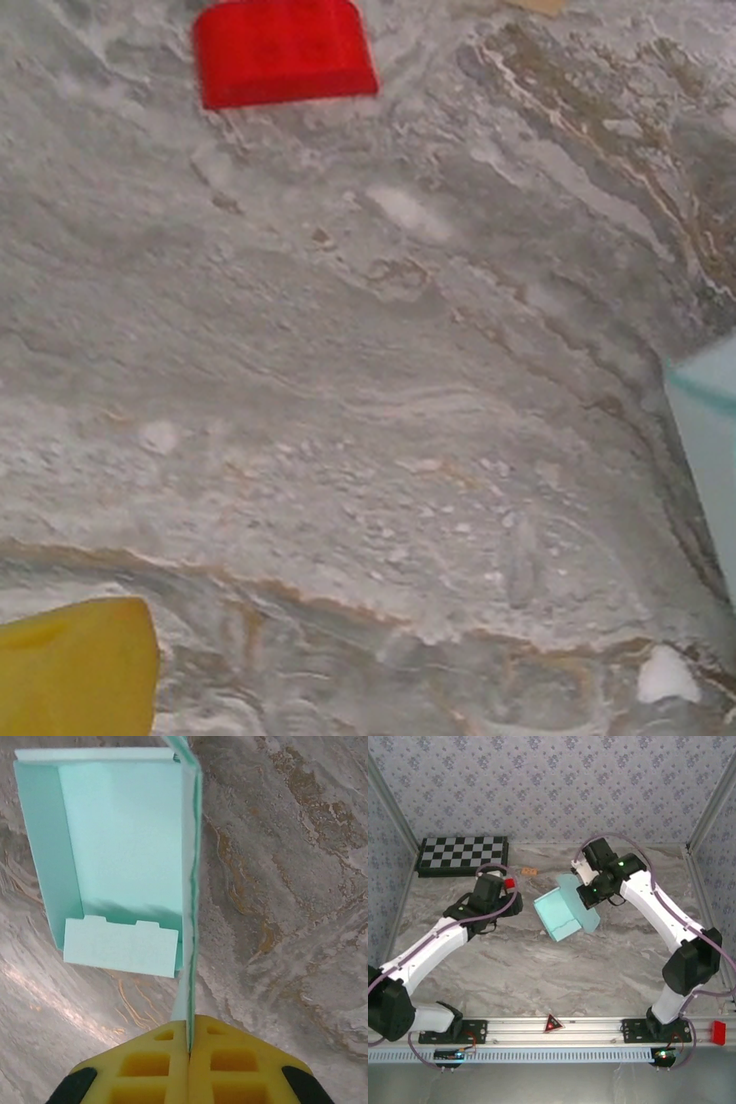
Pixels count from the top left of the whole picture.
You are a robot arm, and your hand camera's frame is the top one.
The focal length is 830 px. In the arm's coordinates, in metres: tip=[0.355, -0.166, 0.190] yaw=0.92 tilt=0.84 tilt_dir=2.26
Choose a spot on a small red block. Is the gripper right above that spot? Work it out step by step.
Small red block: at (283, 49)
Going straight down, the gripper lands at: (332, 645)
Gap right in the image: about -0.031 m
Gap up in the image: about 0.194 m
Image right, in the arm's axes = (cos(yaw), sin(yaw)) = (cos(0.92), sin(0.92)) = (0.606, 0.796)
Image up, in the arm's axes = (-sin(yaw), cos(yaw)) = (-0.796, 0.606)
Move = gap right * image right + gap up * image up = -0.031 * (0.606, 0.796) + 0.194 * (-0.796, 0.606) = (-0.173, 0.093) m
Target = tip + move = (0.355, -0.166) + (-0.173, 0.093) = (0.182, -0.073) m
Distance to move = sqrt((-0.173)^2 + 0.093^2) = 0.196 m
Lined up (within 0.02 m)? 0.196 >= 0.02, so no
